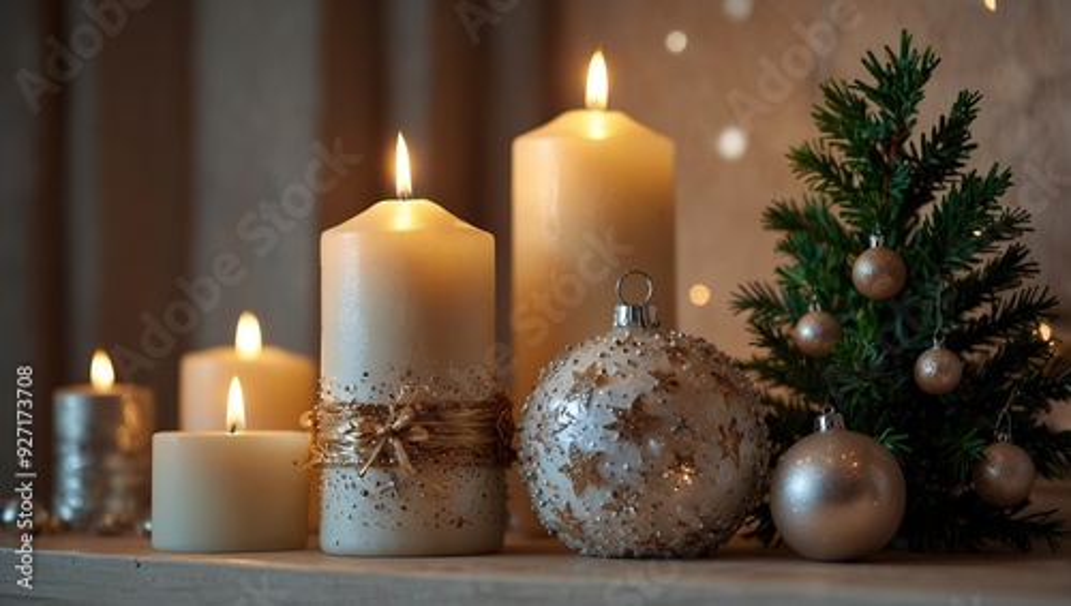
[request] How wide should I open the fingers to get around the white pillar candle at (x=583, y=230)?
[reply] 2.8 inches
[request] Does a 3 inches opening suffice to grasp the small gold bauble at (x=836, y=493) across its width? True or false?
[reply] true
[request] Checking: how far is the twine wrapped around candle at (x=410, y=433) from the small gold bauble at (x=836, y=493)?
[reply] 6.8 inches
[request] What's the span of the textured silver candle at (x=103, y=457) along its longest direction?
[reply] 2.7 inches
